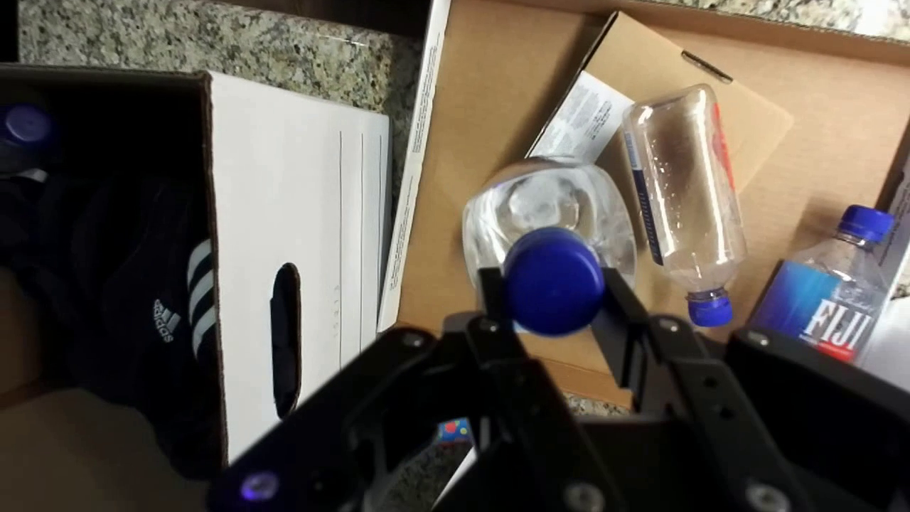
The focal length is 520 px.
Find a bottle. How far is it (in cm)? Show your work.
Location: (671, 123)
Endpoints: (665, 96), (715, 325)
Span in the image = √((715 - 665)² + (325 - 96)²) = 234 px
True span ≈ 17.7 cm
Depth = focal length × true span / span in the image = 520 × 17.7 / 234 = 39.3 cm
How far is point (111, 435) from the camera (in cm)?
48.8
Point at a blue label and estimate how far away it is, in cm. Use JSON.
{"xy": [800, 310], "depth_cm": 40.7}
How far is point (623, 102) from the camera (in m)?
0.421
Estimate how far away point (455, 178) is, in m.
0.486
